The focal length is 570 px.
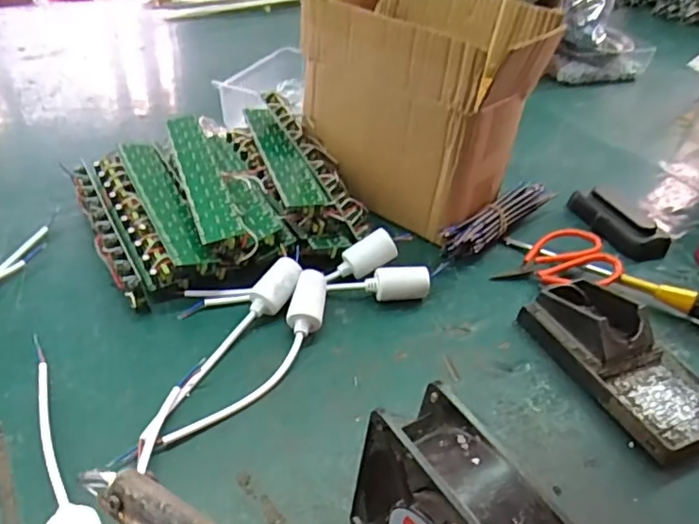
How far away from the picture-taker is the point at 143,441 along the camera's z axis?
35.5 cm

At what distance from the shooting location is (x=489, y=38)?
0.597 m

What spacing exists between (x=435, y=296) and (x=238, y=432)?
0.221 metres

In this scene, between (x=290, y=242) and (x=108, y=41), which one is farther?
(x=108, y=41)

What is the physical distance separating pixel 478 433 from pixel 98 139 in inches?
23.29

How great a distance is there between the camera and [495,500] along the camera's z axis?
9.17 inches

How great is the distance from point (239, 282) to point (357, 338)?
120 mm

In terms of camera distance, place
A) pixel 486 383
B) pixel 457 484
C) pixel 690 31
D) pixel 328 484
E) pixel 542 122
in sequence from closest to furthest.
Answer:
1. pixel 457 484
2. pixel 328 484
3. pixel 486 383
4. pixel 542 122
5. pixel 690 31

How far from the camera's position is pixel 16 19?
95.8 cm

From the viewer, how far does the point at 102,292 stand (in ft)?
1.551

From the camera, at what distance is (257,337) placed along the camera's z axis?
44.6cm

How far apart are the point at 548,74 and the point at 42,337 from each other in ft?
2.816

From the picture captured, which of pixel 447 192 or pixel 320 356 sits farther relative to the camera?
pixel 447 192

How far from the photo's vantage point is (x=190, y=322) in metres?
0.458

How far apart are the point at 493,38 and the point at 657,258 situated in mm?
275

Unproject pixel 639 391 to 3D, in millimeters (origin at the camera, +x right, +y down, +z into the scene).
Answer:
(221, 100, 437)

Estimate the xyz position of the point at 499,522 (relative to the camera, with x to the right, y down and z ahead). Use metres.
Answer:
(0.061, 0.107, 0.227)

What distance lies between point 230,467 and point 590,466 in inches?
9.71

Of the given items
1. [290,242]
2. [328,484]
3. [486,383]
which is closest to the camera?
[328,484]

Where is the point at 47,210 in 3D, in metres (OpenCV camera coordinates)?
(-0.293, -0.049, 0.551)

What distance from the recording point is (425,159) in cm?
53.0

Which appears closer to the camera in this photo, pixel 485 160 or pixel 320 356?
pixel 320 356

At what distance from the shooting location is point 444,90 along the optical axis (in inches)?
19.07
